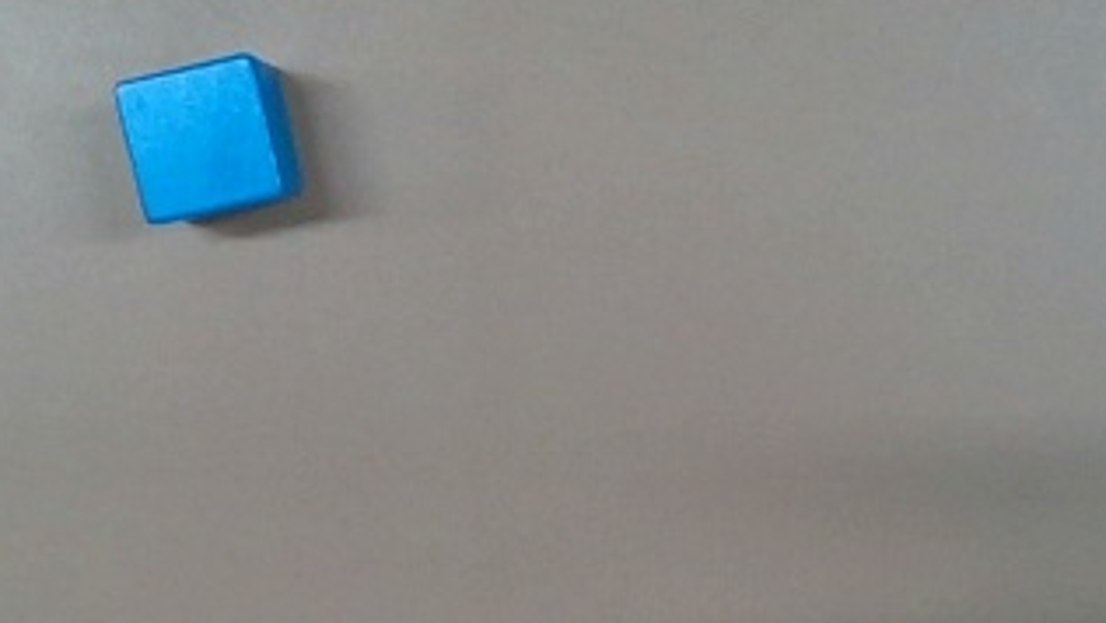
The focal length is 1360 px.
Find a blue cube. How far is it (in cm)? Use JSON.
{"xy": [204, 138], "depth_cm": 46.0}
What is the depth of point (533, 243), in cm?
51.0
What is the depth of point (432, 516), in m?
0.533
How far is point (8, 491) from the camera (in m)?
0.538
